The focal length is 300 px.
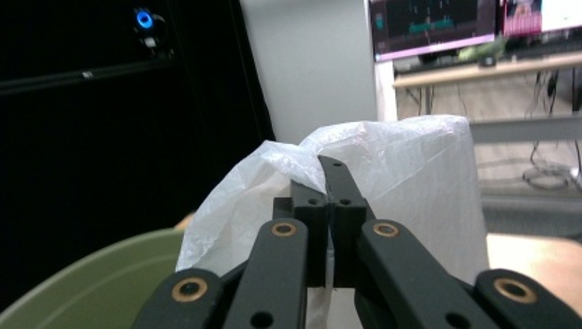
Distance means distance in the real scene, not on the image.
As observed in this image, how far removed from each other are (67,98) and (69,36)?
0.241m

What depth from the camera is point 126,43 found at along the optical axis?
137.9 cm

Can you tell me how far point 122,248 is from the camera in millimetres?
324

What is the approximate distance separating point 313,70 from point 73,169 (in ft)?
4.423

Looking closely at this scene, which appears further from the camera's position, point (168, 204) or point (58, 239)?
point (168, 204)

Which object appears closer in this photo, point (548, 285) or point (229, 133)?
point (548, 285)

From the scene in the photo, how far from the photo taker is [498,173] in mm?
1863

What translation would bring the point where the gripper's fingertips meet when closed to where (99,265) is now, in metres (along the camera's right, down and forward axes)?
(-0.212, 0.102, 0.203)

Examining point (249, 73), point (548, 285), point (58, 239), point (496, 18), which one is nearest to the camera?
point (548, 285)

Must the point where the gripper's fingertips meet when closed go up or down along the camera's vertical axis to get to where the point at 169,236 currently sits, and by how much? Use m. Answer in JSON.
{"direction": "down", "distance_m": 0.073}

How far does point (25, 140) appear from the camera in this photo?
3.525 ft

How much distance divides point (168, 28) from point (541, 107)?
3.210 metres

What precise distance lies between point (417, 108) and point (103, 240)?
3385 millimetres

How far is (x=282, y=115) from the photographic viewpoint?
6.708 feet

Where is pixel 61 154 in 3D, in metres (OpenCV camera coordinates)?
(-0.913, -0.038, 1.179)

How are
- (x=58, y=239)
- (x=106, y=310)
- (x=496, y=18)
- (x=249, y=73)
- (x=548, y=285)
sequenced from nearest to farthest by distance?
(x=106, y=310) < (x=548, y=285) < (x=58, y=239) < (x=496, y=18) < (x=249, y=73)

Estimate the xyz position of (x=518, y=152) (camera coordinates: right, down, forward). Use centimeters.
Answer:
(157.7, -7.6, 205.0)

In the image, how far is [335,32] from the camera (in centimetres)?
170.7

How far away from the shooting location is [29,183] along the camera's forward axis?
3.581 ft

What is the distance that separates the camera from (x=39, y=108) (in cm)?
110.5

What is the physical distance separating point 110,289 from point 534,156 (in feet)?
7.999

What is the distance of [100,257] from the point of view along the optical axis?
31.7 cm

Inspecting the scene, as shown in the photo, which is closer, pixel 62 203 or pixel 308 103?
pixel 62 203

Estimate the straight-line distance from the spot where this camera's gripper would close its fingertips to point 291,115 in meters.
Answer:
1.933

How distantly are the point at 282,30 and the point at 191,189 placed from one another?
110.8cm

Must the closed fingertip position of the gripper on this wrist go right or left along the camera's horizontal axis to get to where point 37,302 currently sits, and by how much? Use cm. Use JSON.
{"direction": "left", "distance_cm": 24.5}

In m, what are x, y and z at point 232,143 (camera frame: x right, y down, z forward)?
(-0.336, -0.120, 1.741)
